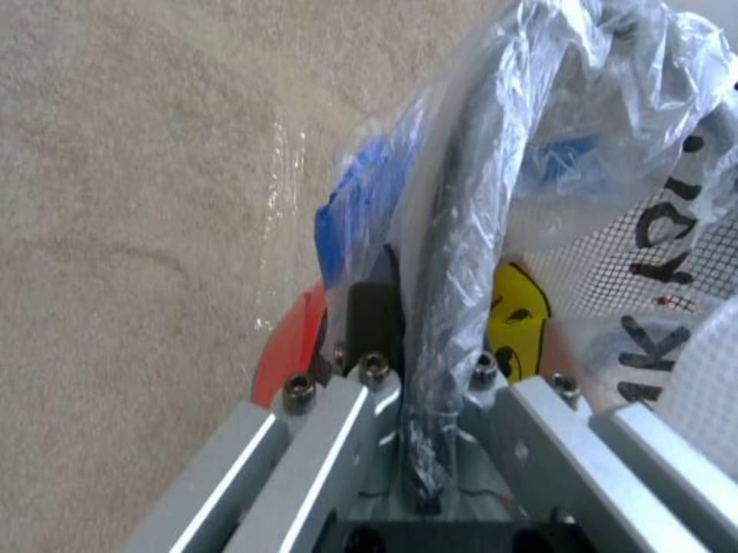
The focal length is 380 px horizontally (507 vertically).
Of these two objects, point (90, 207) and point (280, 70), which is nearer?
point (90, 207)

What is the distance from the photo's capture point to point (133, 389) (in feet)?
1.097

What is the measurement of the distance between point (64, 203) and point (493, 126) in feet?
1.227

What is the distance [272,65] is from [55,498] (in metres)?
0.403

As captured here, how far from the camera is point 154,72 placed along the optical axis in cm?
38.9

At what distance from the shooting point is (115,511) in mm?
312

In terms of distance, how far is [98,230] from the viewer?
13.23 inches

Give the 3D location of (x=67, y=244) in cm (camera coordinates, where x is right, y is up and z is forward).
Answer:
(-25.8, 1.9, 32.0)

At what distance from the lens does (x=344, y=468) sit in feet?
0.253

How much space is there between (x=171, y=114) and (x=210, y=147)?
43mm

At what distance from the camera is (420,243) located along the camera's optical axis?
102 mm

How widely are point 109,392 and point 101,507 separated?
7.0 centimetres

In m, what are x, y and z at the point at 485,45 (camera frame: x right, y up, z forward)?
(0.032, 0.046, 0.100)

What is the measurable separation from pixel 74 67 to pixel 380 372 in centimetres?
40.3

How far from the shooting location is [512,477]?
0.282 ft

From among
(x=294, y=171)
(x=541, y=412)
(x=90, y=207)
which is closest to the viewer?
(x=541, y=412)

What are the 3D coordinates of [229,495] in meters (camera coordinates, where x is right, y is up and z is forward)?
(-0.026, -0.031, 0.069)

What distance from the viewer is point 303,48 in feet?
1.707

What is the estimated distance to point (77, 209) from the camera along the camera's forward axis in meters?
0.329

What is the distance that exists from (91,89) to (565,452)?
438 millimetres

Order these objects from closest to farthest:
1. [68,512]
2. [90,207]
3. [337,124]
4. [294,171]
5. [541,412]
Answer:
[541,412] < [68,512] < [90,207] < [294,171] < [337,124]

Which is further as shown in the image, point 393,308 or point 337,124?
point 337,124

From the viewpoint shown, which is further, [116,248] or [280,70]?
[280,70]
